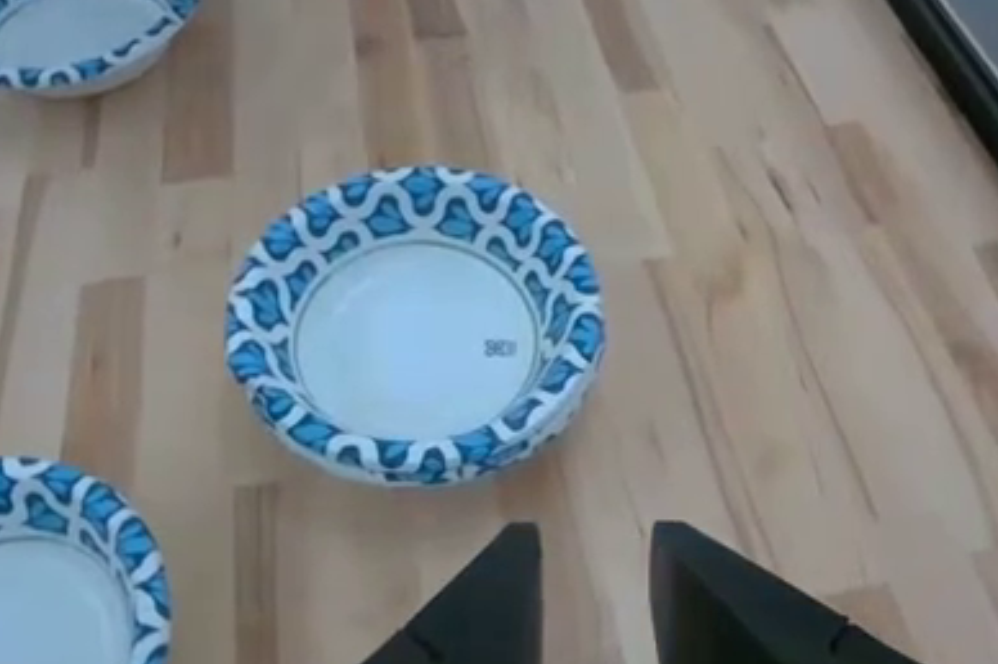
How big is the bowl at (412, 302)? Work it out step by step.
Actual size ≈ 18.1 cm
Edges: (227, 326), (603, 326)
Size in the image = 603 − 227 = 376 px
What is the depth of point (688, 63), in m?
0.590
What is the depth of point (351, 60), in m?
0.594
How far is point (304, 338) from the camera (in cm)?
44.0
